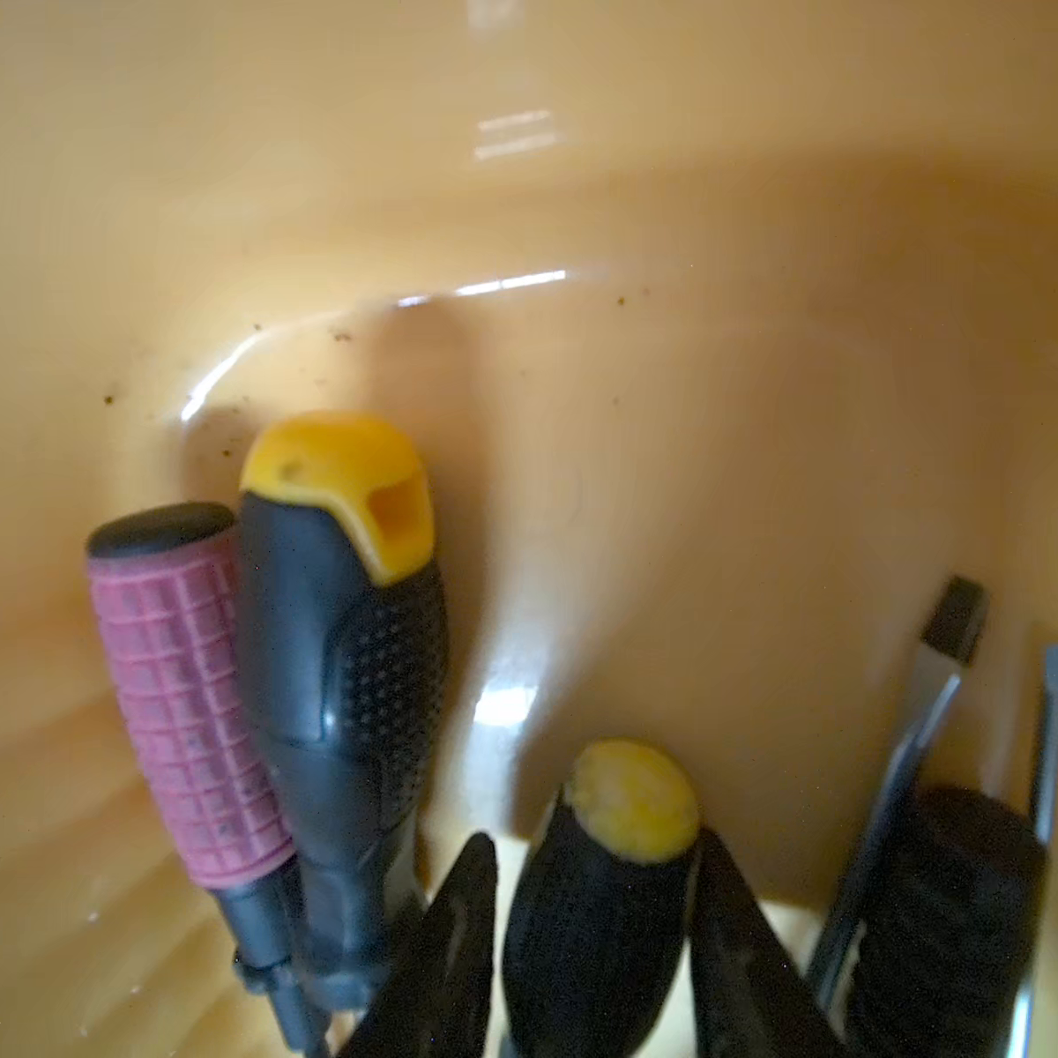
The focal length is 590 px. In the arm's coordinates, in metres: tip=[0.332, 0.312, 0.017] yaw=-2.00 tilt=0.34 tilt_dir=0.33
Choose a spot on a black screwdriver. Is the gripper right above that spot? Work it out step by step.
Black screwdriver: pixel (627, 795)
Where the gripper would land: (585, 862)
Offset right in the picture ≈ 0.007 m
Offset up in the picture ≈ 0.018 m
Picture right, in the arm's axes = (cos(yaw), sin(yaw)) = (cos(-2.00), sin(-2.00)) = (-0.416, -0.909)
Picture up, in the arm's axes = (-sin(yaw), cos(yaw)) = (0.909, -0.416)
Move = offset right × picture right + offset up × picture up = 0.007 × (-0.416, -0.909) + 0.018 × (0.909, -0.416) = (0.013, -0.014) m
Target = tip + move = (0.332, 0.312) + (0.013, -0.014) = (0.345, 0.298) m
Distance to move = √(0.013² + (-0.014)²) = 0.019 m
Lined up (within 0.02 m)? 0.019 < 0.02, so yes
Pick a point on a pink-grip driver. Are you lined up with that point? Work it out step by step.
Pink-grip driver: pixel (182, 698)
Where the gripper would land: (585, 862)
Offset right in the picture ≈ -0.051 m
Offset up in the picture ≈ 0.030 m
Picture right, in the arm's axes = (cos(yaw), sin(yaw)) = (cos(-2.00), sin(-2.00)) = (-0.416, -0.909)
Picture up, in the arm's axes = (-sin(yaw), cos(yaw)) = (0.909, -0.416)
Move = offset right × picture right + offset up × picture up = -0.051 × (-0.416, -0.909) + 0.030 × (0.909, -0.416) = (0.048, 0.034) m
Target = tip + move = (0.332, 0.312) + (0.048, 0.034) = (0.380, 0.346) m
Distance to move = √(0.048² + 0.034²) = 0.059 m
Lined up (within 0.02 m)? 0.059 ≥ 0.02, so no
